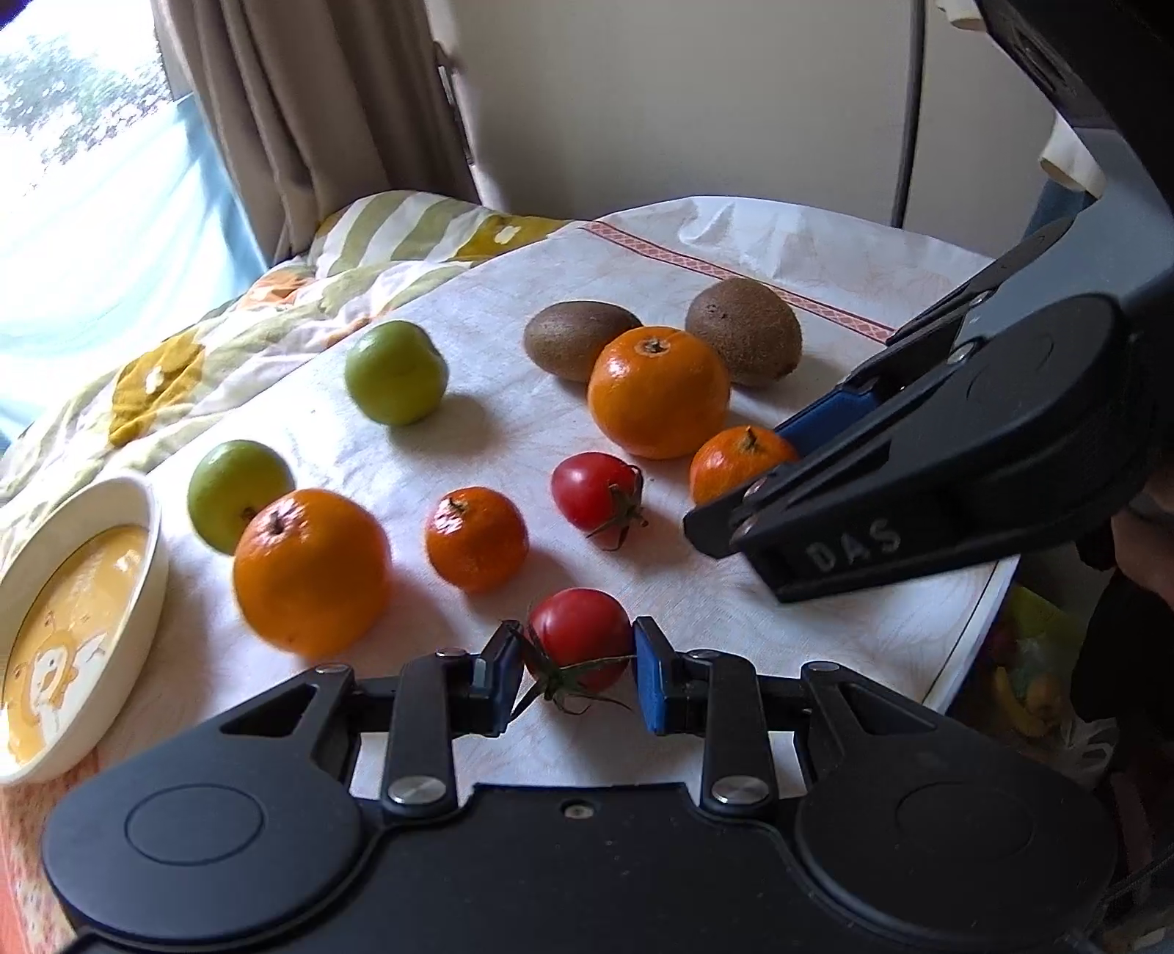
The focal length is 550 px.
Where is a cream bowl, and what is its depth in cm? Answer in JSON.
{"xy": [116, 501], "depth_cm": 23.9}
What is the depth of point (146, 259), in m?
0.982
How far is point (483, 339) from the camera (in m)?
0.322
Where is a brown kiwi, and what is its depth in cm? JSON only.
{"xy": [756, 332], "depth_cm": 22.8}
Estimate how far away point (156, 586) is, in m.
0.191
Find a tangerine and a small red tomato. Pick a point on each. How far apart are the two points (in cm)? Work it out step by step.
Tangerine: at (658, 392), depth ≈ 20.2 cm
Small red tomato: at (596, 492), depth ≈ 18.9 cm
Gap across the image ≈ 4.5 cm
Depth gap = 20.2 − 18.9 = 1.3 cm
Straight-line distance = √(gap across the image² + depth gap²) = √(4.5² + 1.3²) = 4.7 cm
